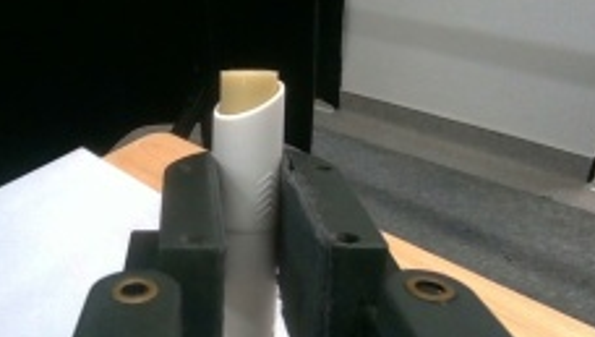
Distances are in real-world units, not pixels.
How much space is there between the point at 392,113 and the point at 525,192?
17.68 inches

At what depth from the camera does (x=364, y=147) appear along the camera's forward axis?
174.3cm

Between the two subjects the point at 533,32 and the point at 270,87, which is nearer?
the point at 270,87

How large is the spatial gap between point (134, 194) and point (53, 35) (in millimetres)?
561

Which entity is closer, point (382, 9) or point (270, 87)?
point (270, 87)

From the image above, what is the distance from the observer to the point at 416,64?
5.593 ft

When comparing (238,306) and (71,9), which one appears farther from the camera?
(71,9)

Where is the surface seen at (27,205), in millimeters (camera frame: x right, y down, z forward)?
(-235, 32, 462)

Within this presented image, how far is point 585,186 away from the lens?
5.143ft

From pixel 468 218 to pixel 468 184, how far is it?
0.476ft

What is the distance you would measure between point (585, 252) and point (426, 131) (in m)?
0.56

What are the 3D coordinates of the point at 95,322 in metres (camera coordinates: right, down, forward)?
(-0.023, 0.018, 0.062)

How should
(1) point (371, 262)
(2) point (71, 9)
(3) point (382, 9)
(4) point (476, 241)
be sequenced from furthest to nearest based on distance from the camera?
(3) point (382, 9) → (4) point (476, 241) → (2) point (71, 9) → (1) point (371, 262)

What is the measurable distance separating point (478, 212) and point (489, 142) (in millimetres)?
276

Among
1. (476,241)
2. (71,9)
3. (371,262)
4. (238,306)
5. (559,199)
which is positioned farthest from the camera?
(559,199)

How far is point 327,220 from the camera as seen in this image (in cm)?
8.4

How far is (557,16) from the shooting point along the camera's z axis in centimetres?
143.6

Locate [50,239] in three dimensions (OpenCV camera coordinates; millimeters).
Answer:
(-196, 57, 427)

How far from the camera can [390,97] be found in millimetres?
1811

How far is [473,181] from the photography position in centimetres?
159.2

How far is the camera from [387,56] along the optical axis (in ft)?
5.72

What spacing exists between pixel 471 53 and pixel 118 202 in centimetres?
131.5

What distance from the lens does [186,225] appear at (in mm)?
81
